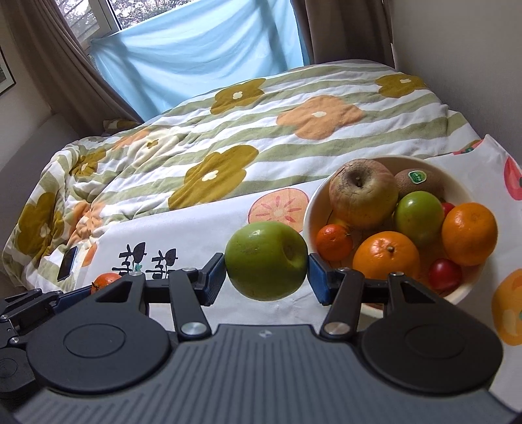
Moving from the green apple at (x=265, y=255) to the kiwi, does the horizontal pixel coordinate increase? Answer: yes
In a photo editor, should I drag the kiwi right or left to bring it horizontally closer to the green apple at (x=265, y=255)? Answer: left
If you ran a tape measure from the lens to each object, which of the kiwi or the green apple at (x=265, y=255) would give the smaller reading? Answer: the green apple
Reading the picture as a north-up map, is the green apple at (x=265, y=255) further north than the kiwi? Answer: no
